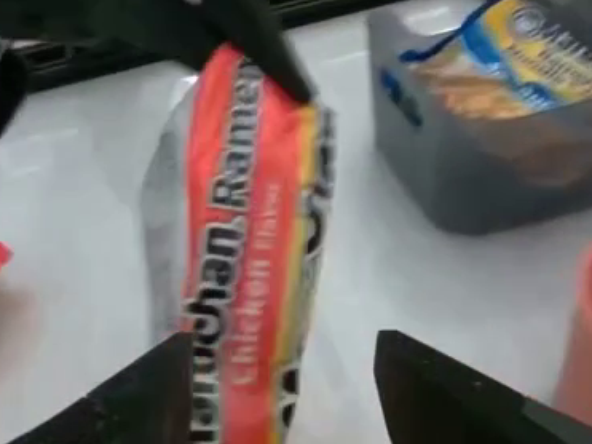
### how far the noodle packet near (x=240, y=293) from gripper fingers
17 mm

